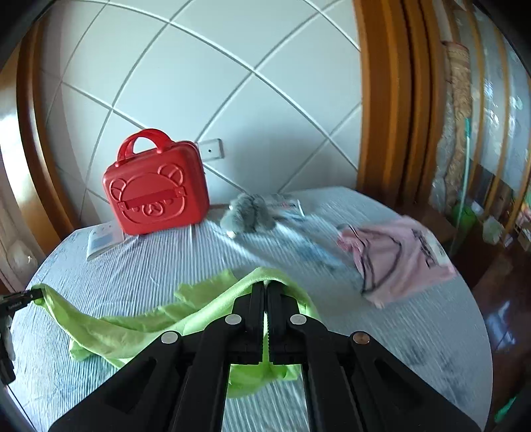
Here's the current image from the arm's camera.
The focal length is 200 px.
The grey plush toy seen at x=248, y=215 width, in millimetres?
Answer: Best guess: 124 mm.
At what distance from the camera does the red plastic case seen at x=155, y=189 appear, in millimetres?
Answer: Maybe 480 mm.
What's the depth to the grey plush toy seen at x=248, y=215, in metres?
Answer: The grey plush toy seen at x=248, y=215 sits about 0.513 m away.
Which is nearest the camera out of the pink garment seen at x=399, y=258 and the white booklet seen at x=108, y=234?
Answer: That's the pink garment.
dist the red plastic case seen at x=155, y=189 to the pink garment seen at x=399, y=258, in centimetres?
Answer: The distance is about 61.2 cm.
